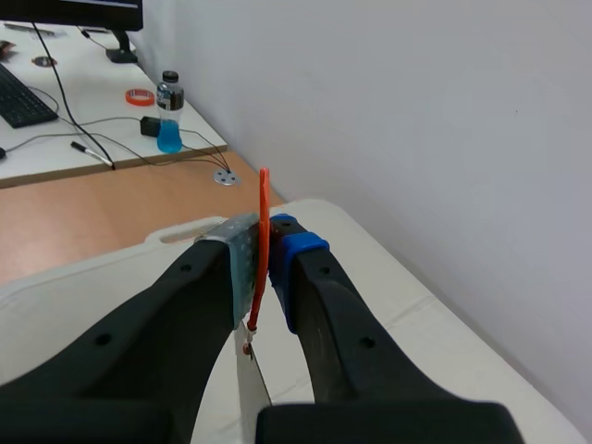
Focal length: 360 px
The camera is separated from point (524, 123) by 52 centimetres.
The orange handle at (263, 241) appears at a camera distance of 12 centimetres.
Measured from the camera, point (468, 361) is 49 centimetres away.
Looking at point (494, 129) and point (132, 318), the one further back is point (494, 129).
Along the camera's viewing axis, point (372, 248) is 62 centimetres out.
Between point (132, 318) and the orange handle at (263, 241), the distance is 5 centimetres.
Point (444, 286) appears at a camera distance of 69 centimetres.
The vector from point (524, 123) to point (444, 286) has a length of 32 centimetres.
